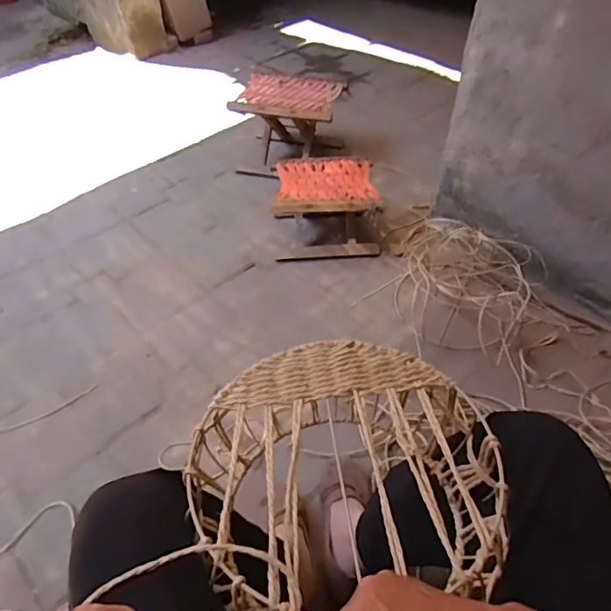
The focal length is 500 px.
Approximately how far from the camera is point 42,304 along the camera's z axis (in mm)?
1270

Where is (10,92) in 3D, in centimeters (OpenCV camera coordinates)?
(-125.4, -90.8, 214.8)

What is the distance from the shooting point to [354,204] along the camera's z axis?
130.4cm

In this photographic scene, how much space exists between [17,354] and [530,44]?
1.313 metres

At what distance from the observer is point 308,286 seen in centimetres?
133.7

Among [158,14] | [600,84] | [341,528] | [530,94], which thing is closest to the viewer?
[341,528]

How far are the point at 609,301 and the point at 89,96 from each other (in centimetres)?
209.0

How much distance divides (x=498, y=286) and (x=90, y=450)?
1.059 meters

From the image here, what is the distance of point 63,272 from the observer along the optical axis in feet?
4.437

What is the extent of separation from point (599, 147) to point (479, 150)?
0.889ft

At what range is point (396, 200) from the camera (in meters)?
1.772

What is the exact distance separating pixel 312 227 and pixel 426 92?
1063 millimetres

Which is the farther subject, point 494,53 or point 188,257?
point 188,257

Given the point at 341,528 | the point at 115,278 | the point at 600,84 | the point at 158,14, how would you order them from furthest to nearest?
the point at 158,14
the point at 115,278
the point at 600,84
the point at 341,528

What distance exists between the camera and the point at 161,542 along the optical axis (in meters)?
0.447

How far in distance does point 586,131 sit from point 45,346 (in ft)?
4.281

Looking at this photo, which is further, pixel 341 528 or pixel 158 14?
pixel 158 14

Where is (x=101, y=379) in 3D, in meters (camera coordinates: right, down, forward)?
(-0.458, 0.166, 1.129)

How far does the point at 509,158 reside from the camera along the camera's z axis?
122.6cm

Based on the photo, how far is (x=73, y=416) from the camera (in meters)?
1.062

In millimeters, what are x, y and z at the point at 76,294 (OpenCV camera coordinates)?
(-586, -28, 1290)

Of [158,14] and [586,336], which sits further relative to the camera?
[158,14]

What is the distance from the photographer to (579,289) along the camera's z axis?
4.227ft
